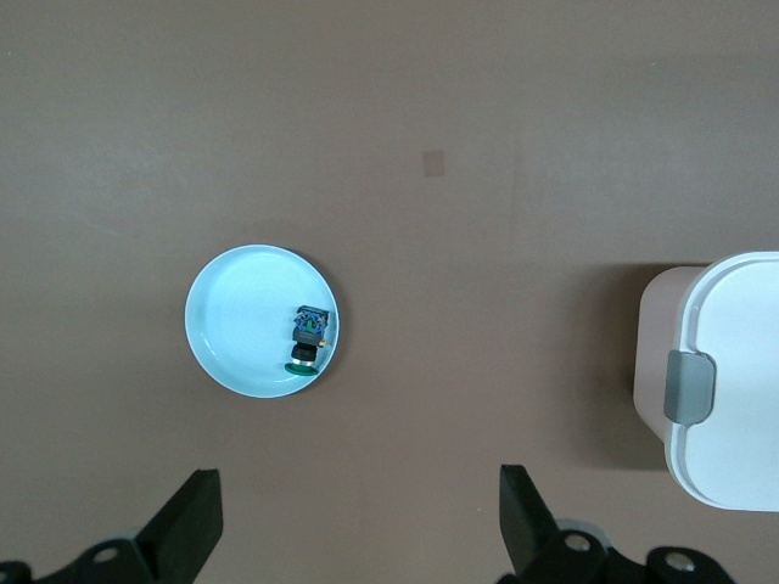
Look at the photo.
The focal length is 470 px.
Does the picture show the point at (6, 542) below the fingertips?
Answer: Yes.
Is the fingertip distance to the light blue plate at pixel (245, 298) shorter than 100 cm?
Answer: Yes.
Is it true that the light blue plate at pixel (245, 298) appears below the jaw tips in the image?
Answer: No.
